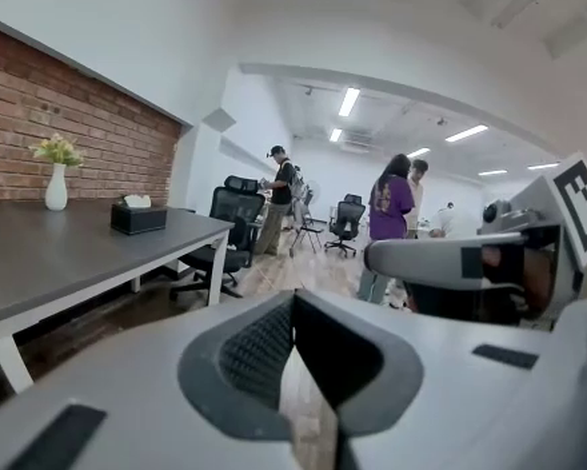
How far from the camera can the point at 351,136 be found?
4902mm

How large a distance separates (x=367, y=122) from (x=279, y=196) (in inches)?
133.02

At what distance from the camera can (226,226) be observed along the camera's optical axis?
114.8 centimetres

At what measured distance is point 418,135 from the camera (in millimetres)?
4216

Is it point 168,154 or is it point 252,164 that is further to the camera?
point 252,164

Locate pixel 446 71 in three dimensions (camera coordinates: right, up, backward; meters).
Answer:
(1.494, 1.475, -1.244)

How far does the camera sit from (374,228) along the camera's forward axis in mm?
1903

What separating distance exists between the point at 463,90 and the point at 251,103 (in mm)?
2643

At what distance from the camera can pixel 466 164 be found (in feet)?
14.102

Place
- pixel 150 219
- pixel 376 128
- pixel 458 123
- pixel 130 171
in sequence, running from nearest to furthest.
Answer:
1. pixel 150 219
2. pixel 130 171
3. pixel 458 123
4. pixel 376 128

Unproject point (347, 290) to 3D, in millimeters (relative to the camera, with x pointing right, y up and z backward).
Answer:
(640, -674, -2395)

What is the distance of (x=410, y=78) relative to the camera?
130.8 cm

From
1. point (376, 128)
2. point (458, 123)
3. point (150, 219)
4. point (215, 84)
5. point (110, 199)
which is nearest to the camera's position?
point (150, 219)

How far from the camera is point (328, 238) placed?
470.9 cm

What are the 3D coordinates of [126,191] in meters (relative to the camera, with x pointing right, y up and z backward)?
(-1.171, 0.256, -1.141)

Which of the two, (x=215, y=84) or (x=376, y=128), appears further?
(x=376, y=128)

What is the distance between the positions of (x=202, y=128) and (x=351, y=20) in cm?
180.6

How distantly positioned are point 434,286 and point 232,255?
4.832 ft

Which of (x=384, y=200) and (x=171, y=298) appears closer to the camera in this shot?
(x=171, y=298)

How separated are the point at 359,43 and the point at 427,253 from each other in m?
2.152

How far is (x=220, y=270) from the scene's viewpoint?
4.178 feet

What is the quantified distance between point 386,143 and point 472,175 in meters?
2.705

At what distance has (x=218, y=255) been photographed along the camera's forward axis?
123.9 cm
